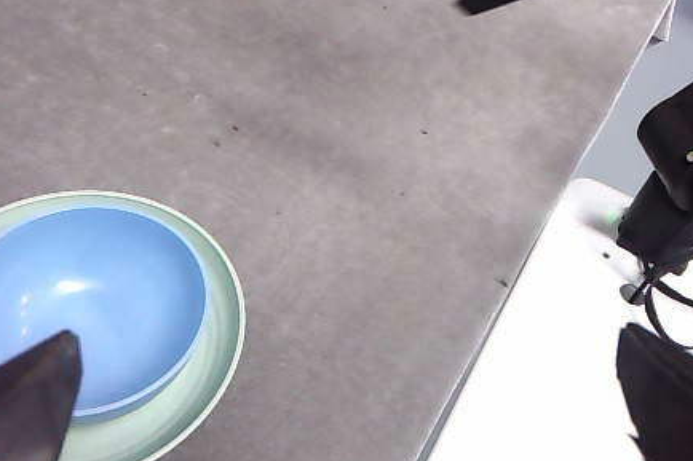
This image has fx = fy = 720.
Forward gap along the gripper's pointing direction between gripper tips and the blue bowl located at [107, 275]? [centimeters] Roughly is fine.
32
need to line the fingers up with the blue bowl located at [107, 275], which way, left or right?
left
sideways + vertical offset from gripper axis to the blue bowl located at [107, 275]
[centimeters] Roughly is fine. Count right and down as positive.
(-16, 16)
